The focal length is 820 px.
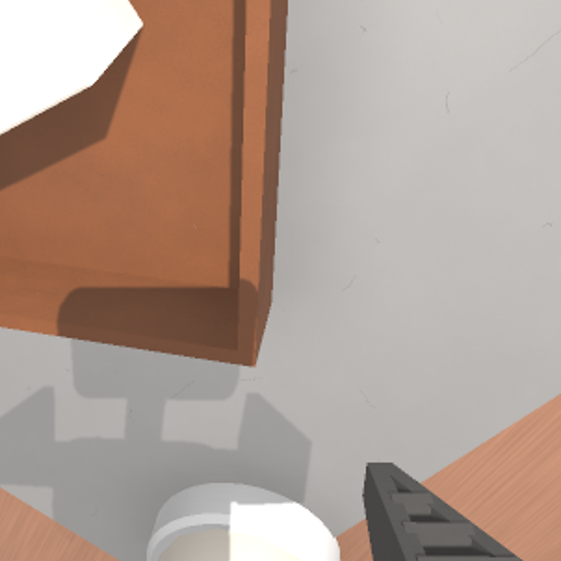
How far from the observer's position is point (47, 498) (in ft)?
1.34

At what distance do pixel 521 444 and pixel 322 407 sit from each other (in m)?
0.08

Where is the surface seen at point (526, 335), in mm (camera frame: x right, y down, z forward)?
(87, 19, 303)

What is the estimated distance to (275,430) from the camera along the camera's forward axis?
1.158 ft

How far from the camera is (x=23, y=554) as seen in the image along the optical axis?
17.57 inches

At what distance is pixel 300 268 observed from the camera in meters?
0.30

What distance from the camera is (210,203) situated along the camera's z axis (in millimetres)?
285

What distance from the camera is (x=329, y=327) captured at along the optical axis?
0.32 meters

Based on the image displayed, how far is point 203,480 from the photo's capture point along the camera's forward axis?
38.1 centimetres

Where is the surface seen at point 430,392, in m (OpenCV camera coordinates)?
(0.057, 0.043, 0.326)

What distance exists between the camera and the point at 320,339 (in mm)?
319

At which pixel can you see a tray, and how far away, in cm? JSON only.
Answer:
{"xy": [119, 155], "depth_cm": 27.9}
